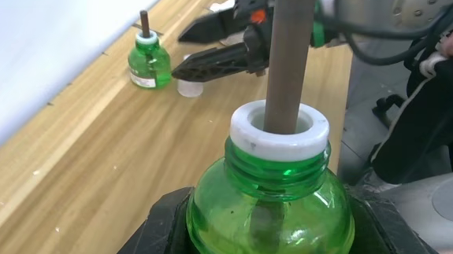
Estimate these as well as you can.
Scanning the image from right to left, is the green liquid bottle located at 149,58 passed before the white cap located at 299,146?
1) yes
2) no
2
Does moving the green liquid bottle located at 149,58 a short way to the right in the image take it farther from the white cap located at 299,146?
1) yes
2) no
2
